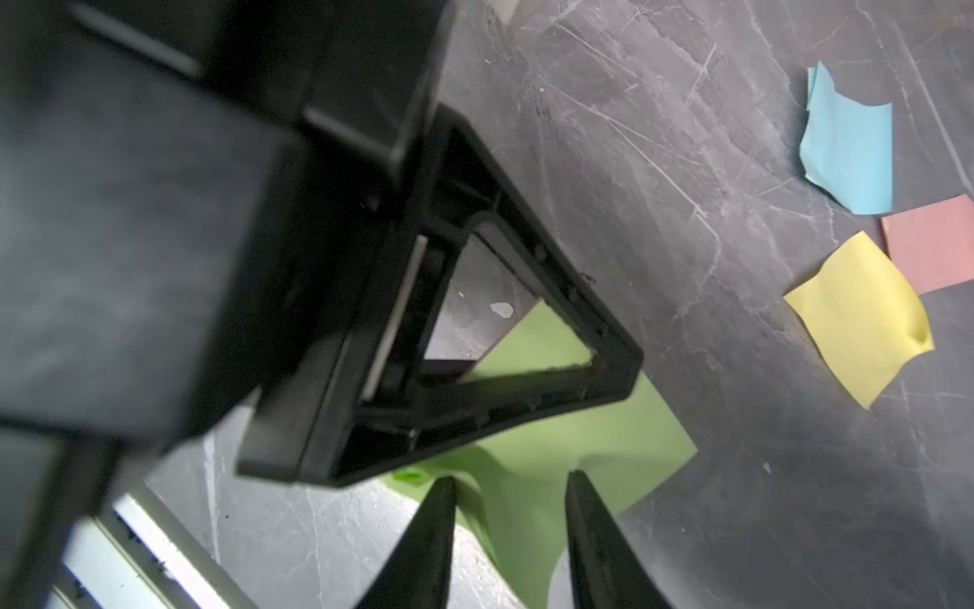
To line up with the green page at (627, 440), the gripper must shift right.
